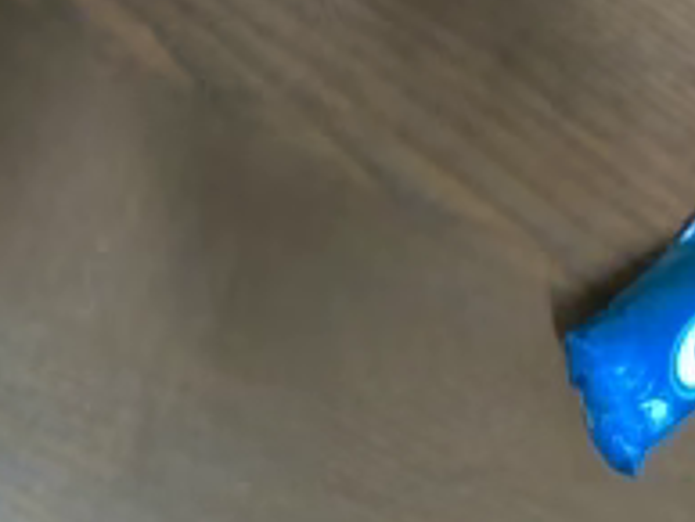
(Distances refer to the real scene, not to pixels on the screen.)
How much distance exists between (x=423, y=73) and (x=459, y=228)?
0.192 feet

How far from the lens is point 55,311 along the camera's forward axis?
0.386 m

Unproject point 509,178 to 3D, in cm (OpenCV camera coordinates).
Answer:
(5.9, -3.0, 43.5)

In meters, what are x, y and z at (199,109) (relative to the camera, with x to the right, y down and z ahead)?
(-0.052, -0.052, 0.411)

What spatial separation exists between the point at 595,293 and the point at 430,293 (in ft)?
0.212

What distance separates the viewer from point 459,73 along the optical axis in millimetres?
438

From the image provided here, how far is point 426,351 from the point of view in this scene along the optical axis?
41.6 centimetres

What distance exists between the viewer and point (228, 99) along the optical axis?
41.4 centimetres

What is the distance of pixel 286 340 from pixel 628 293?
0.407ft

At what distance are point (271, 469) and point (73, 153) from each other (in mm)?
126

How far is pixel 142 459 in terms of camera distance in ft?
1.260

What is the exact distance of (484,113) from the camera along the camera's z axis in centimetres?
43.8

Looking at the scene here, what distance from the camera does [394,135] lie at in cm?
42.7

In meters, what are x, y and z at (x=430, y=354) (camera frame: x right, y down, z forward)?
(0.029, 0.034, 0.416)

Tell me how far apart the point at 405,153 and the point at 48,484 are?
170 mm

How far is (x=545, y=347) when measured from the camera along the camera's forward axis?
427mm

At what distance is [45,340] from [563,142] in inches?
7.99

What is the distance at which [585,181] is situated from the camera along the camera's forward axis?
0.443m
